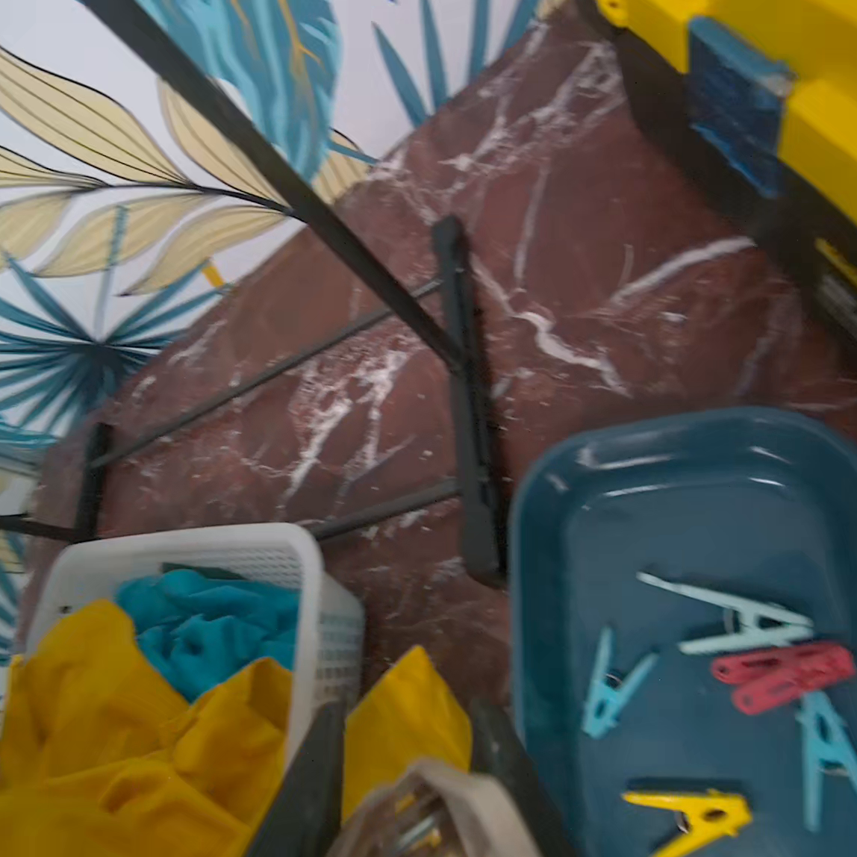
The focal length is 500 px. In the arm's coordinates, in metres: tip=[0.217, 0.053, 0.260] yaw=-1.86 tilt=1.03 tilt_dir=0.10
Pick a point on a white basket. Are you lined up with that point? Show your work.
White basket: pixel (272, 552)
Spot straight below the gripper: (647, 714)
Gap right in the picture: about -0.216 m
Gap up in the picture: about 0.094 m
Picture right, in the arm's axes = (cos(yaw), sin(yaw)) = (cos(-1.86), sin(-1.86)) = (-0.285, -0.958)
Picture up, in the arm's axes = (-sin(yaw), cos(yaw)) = (0.958, -0.285)
Move = gap right * picture right + gap up * picture up = -0.216 * (-0.285, -0.958) + 0.094 * (0.958, -0.285) = (0.152, 0.180) m
New position = tip + move = (0.217, 0.053) + (0.152, 0.180) = (0.369, 0.233) m
Distance to move = sqrt(0.152^2 + 0.180^2) = 0.236 m
Lined up (within 0.02 m)? 0.236 >= 0.02, so no
